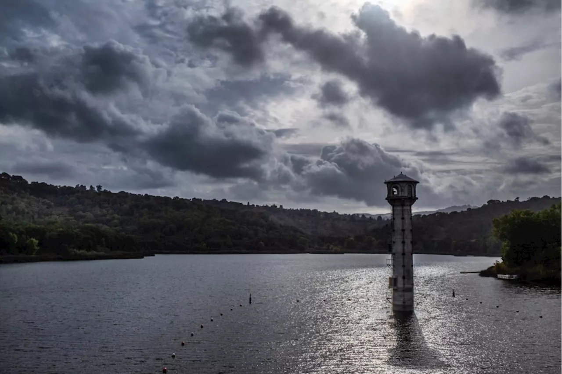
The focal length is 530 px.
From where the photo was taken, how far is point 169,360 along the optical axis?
2842 inches

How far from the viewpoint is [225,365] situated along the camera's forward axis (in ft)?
228

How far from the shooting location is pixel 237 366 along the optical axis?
68.8 metres

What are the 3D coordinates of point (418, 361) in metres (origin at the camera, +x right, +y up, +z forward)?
(18.52, -23.50, 71.62)

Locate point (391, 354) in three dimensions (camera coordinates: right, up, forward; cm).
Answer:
(1557, -2368, 7481)

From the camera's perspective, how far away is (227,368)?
2667 inches

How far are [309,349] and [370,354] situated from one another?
9.21 meters

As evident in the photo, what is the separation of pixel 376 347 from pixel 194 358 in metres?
26.8

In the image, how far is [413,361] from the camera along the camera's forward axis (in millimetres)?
71625

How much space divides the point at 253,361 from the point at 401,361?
20.0 metres

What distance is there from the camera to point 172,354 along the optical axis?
2985 inches

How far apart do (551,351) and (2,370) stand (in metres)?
74.1

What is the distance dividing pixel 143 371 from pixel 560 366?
52960mm

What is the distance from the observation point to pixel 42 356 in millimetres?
73625

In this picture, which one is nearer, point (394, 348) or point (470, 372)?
point (470, 372)

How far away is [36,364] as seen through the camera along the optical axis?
6925 cm

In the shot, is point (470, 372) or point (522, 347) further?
point (522, 347)

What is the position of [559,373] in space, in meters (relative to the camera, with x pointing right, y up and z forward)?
(33.91, -22.77, 64.69)

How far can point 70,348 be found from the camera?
78.9 metres

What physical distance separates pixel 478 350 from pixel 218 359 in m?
37.7
